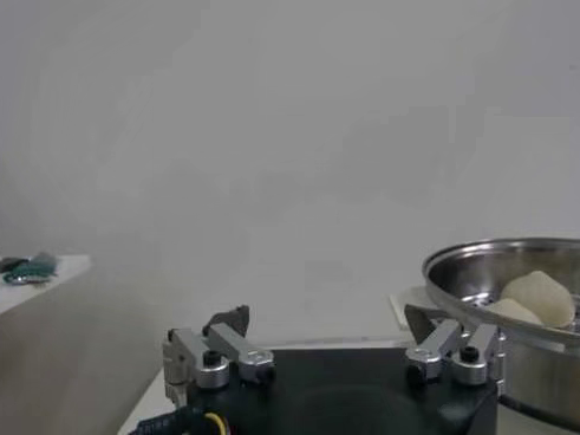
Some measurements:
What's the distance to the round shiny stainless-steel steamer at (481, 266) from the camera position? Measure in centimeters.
49 cm.
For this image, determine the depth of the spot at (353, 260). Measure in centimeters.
69 cm.
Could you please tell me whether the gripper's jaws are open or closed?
Wide open
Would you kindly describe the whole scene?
A robot gripper with metal linkages and a black body is seen at the bottom, in front of a plain pale wall. To the right is a shiny round metal pot holding pale, rounded items that look like buns or dumplings. On the left, a white surface holds a small dark and green crinkled item.
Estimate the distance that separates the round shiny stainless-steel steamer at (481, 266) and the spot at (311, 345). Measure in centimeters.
35 cm.
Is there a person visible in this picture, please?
No, nobody is visible.
